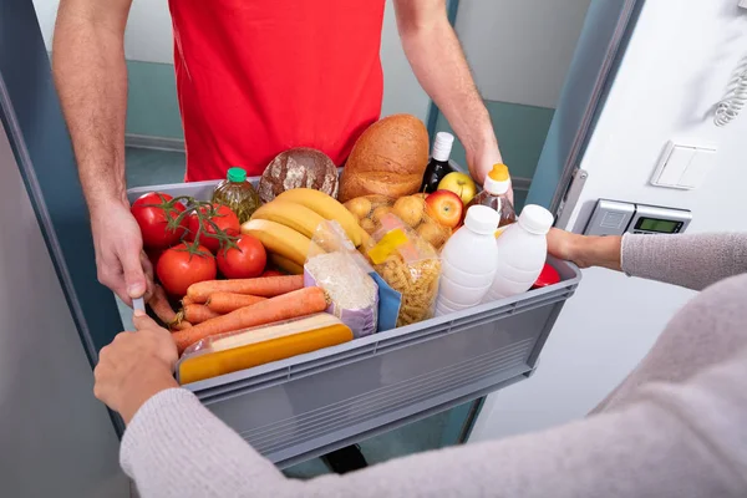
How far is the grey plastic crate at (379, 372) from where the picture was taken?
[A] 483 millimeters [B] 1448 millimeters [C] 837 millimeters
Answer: C
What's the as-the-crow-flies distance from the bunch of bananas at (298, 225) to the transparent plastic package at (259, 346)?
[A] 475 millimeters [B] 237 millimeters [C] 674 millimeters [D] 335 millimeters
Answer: B
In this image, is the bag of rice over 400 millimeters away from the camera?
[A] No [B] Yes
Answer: B
